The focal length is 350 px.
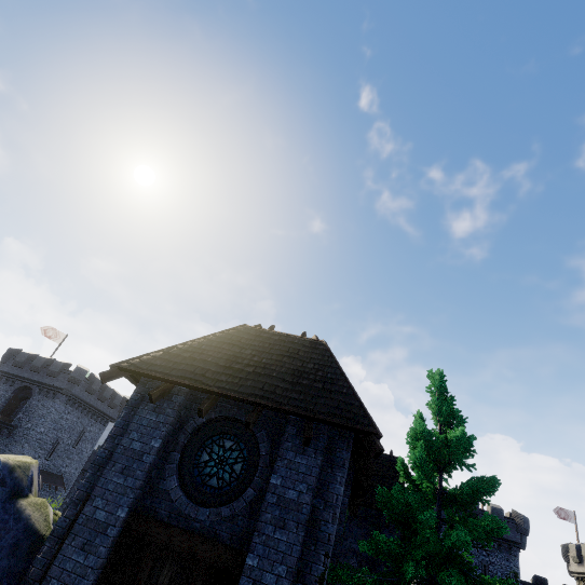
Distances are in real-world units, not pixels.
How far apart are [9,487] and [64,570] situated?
2.69 meters

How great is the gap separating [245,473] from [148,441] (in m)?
2.47

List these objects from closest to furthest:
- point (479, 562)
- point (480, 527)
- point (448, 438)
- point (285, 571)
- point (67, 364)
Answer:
point (285, 571)
point (480, 527)
point (448, 438)
point (479, 562)
point (67, 364)

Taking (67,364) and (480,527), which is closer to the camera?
(480,527)

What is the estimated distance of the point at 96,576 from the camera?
22.2 ft

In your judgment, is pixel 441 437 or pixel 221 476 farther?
pixel 441 437

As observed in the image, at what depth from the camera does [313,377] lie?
31.0 ft

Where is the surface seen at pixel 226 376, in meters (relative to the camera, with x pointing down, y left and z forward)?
(2.33, 1.78, 9.25)

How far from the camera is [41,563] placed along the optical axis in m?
7.07

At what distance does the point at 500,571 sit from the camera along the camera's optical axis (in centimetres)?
3355

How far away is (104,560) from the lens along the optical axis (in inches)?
272

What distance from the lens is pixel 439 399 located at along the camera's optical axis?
11.5 m

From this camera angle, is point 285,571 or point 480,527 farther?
point 480,527

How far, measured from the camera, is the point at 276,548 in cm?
665

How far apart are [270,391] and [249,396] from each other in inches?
22.4

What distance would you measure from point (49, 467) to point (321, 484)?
146 feet

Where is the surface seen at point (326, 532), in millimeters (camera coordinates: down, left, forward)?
(5029, -711, 6889)

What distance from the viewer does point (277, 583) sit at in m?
6.31

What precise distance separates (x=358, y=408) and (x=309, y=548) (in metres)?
3.11

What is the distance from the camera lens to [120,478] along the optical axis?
7.79m

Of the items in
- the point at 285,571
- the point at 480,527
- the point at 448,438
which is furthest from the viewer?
the point at 448,438

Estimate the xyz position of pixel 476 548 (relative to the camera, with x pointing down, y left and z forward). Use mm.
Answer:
(27514, -19594, 34886)

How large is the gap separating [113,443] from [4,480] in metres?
2.53
